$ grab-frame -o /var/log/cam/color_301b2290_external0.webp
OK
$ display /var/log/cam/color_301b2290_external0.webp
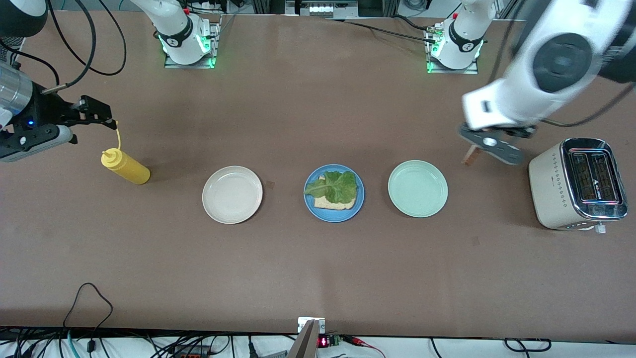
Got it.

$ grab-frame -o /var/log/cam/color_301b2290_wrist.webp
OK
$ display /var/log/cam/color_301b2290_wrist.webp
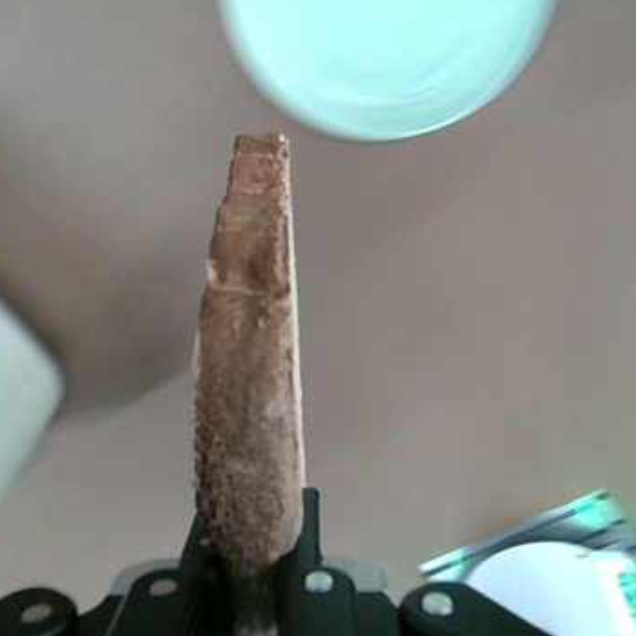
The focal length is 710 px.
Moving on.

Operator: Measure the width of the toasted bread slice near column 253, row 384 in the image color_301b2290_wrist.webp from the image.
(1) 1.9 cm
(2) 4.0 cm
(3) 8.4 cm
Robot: 1
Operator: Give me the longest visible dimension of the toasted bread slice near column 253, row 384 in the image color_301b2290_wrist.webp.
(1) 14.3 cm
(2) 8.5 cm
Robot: 2
